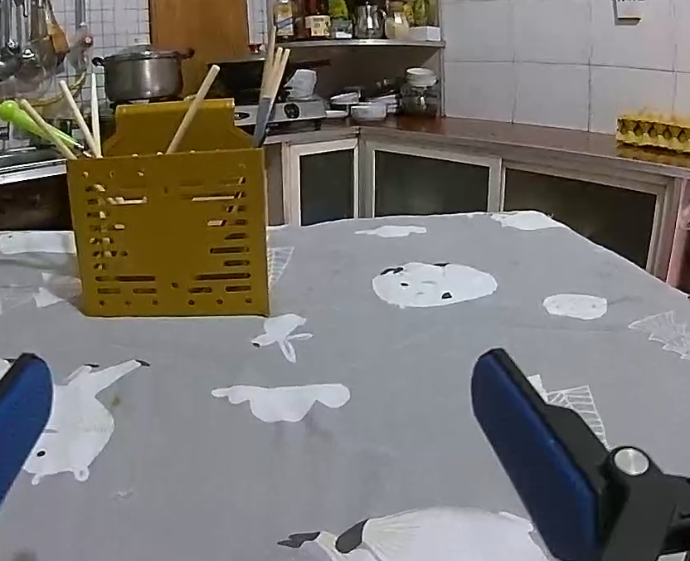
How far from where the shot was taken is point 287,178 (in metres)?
1.541

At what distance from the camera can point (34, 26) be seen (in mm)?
1287

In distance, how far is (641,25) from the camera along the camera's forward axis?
137.4 centimetres

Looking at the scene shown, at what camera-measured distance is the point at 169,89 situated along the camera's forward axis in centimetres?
136.5

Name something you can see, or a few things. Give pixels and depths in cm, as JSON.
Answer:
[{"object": "egg carton", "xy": [663, 134], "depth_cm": 122.8}, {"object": "green-handled utensil", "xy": [32, 122], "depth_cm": 35.1}]

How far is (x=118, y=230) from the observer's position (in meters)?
0.359

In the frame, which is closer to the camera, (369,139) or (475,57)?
(369,139)

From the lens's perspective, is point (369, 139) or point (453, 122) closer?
point (369, 139)

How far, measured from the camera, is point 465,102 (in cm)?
200.4

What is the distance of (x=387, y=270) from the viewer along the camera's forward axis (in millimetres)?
479

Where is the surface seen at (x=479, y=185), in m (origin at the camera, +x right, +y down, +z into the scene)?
(0.395, -0.262, 1.431)

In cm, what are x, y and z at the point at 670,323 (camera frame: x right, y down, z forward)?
(27.0, 4.5, 36.0)

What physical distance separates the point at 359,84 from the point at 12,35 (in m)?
1.535

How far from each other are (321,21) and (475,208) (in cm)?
104.3

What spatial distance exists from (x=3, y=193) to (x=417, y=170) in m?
1.208

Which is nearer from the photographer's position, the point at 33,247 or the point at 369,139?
the point at 33,247

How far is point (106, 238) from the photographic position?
1.188 ft

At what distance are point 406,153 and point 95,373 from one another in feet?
4.617
